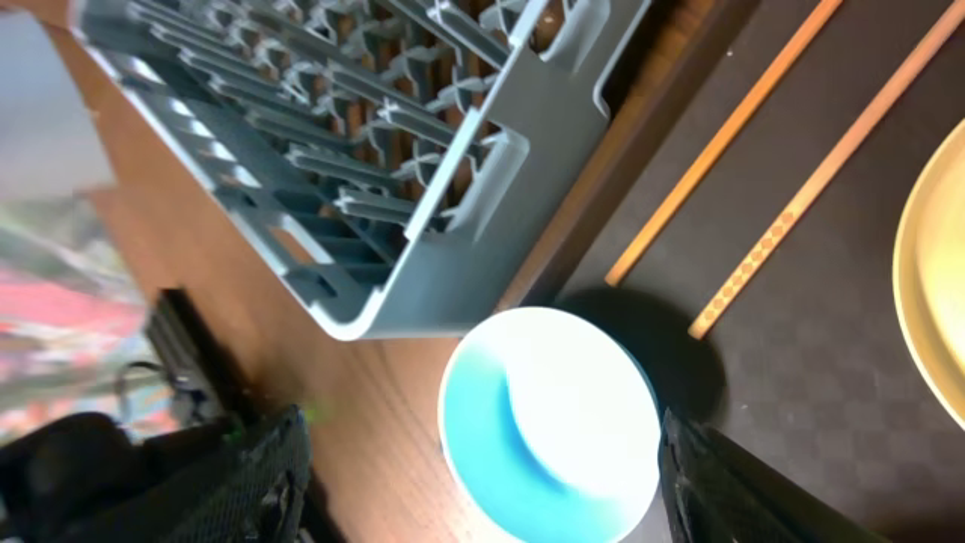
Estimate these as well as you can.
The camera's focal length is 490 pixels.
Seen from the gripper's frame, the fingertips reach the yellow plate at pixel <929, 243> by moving 17.9 cm right, 0.0 cm up and 10.9 cm forward.
